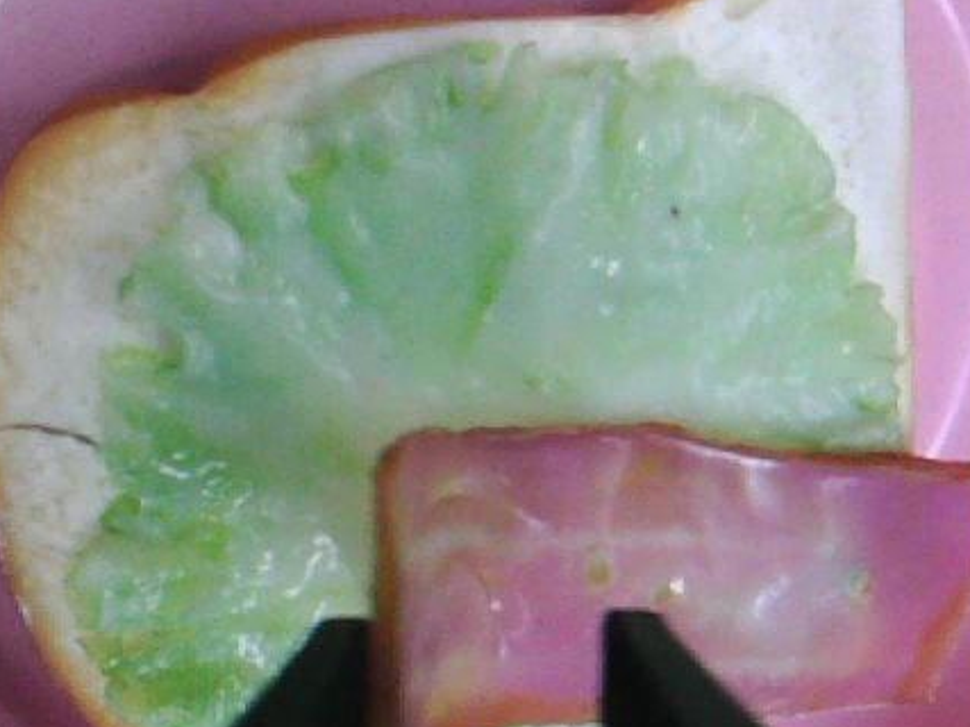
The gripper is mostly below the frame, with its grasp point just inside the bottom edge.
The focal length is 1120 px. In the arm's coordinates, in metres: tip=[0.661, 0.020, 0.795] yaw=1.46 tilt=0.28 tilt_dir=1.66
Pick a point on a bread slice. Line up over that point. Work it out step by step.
Bread slice: at (800, 28)
Spot straight below the gripper: (402, 548)
Offset right in the image ≈ 0.056 m
Offset up in the image ≈ 0.070 m
Image right, in the arm's axes = (cos(yaw), sin(yaw)) = (cos(1.46), sin(1.46)) = (0.111, 0.994)
Image up, in the arm's axes = (-sin(yaw), cos(yaw)) = (-0.994, 0.111)
Move = offset right × image right + offset up × image up = 0.056 × (0.111, 0.994) + 0.070 × (-0.994, 0.111) = (-0.063, 0.063) m
Target = tip + move = (0.661, 0.020) + (-0.063, 0.063) = (0.598, 0.083) m
Length of the move = √((-0.063)² + 0.063²) = 0.089 m
Already lined up (within 0.02 m)? 0.089 ≥ 0.02, so no
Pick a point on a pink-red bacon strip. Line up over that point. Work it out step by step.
Pink-red bacon strip: at (816, 575)
Spot straight below the gripper: (402, 548)
Offset right in the image ≈ 0.050 m
Offset up in the image ≈ 0.002 m
Image right, in the arm's axes = (cos(yaw), sin(yaw)) = (cos(1.46), sin(1.46)) = (0.111, 0.994)
Image up, in the arm's axes = (-sin(yaw), cos(yaw)) = (-0.994, 0.111)
Move = offset right × image right + offset up × image up = 0.050 × (0.111, 0.994) + 0.002 × (-0.994, 0.111) = (0.004, 0.050) m
Target = tip + move = (0.661, 0.020) + (0.004, 0.050) = (0.665, 0.070) m
Length of the move = √(0.004² + 0.050²) = 0.050 m
Already lined up (within 0.02 m)? 0.050 ≥ 0.02, so no
